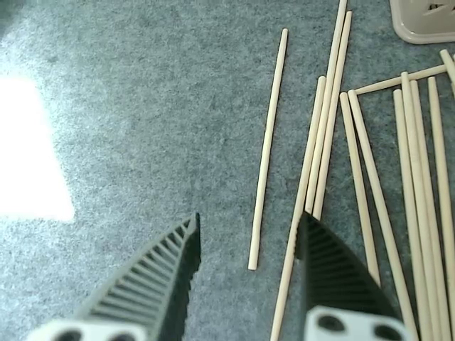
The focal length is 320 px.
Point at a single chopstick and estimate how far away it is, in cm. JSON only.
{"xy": [267, 149], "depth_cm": 24.1}
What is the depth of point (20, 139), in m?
0.28
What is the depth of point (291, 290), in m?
0.21
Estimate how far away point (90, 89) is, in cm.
28.6
